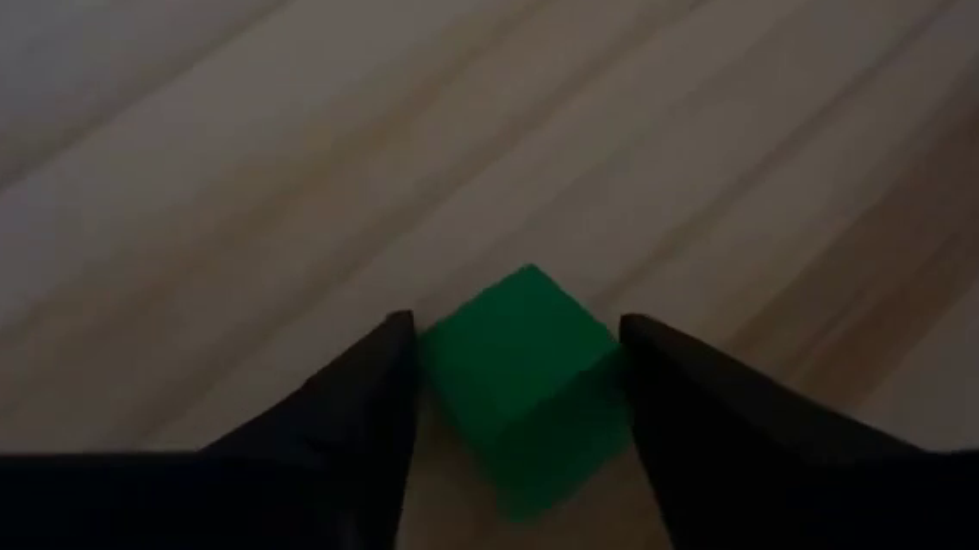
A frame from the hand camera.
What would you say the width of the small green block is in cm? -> About 2.9 centimetres
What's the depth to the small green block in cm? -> About 9.2 centimetres
